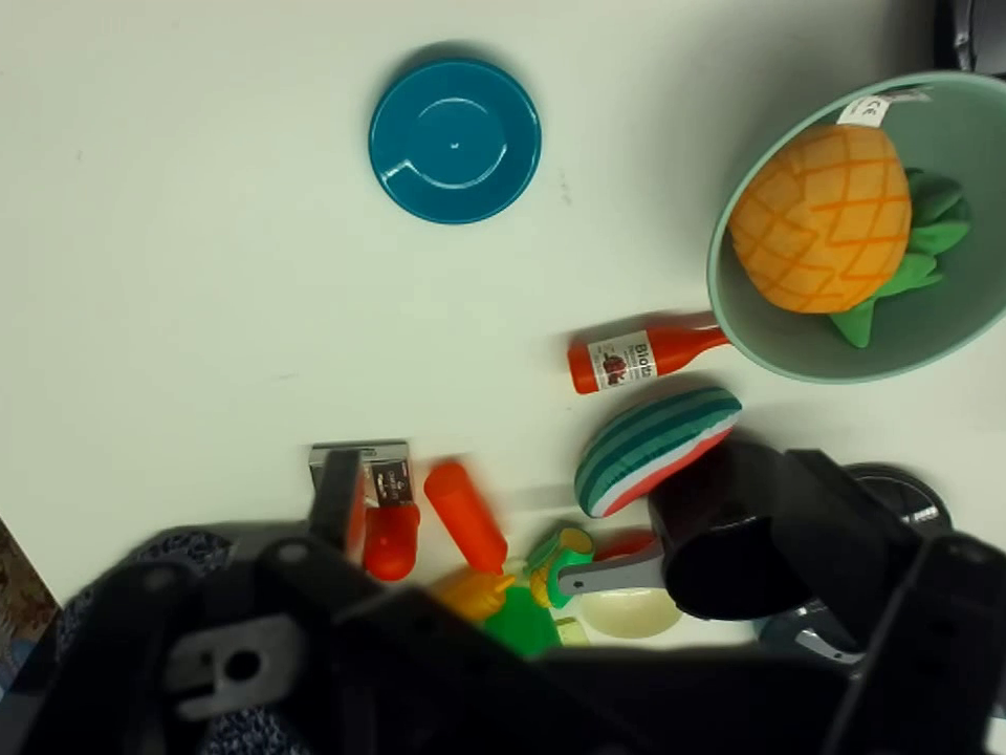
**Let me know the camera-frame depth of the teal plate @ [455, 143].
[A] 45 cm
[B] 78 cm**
[A] 45 cm

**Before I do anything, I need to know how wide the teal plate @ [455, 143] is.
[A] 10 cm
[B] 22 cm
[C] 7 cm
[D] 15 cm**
[A] 10 cm

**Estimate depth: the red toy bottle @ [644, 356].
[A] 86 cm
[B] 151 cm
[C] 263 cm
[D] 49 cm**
[D] 49 cm

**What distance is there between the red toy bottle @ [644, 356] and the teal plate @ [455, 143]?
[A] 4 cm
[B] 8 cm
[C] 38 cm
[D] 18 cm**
[D] 18 cm

